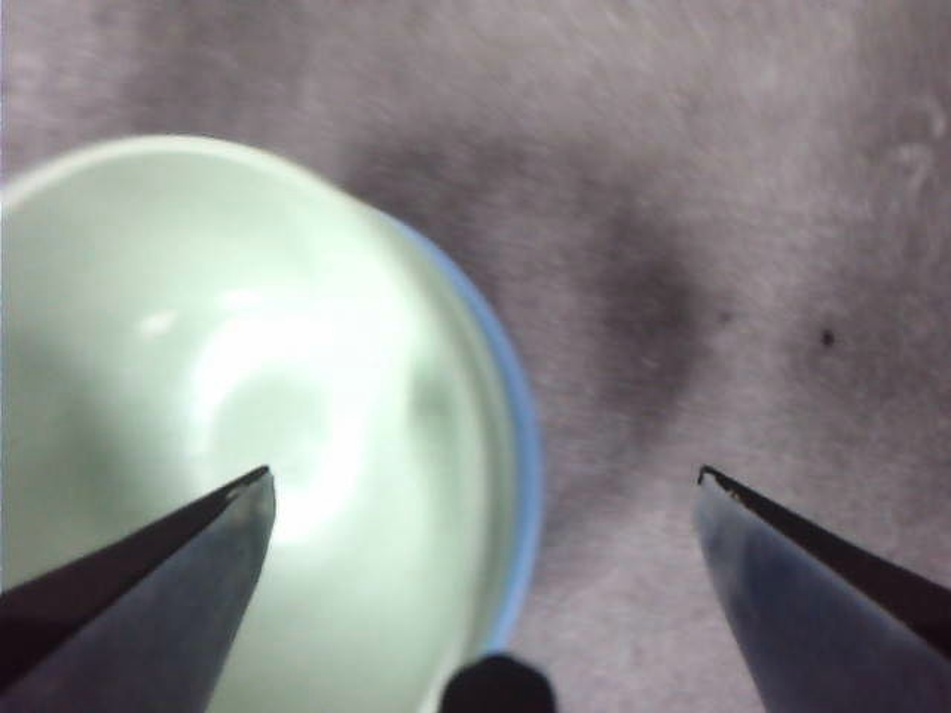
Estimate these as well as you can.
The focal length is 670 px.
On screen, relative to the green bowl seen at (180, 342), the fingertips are lower.
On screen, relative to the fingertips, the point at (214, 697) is lower.
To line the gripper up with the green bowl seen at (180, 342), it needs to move 8.5cm to the left.
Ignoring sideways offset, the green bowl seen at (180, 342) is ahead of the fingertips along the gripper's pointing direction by 6.0cm.
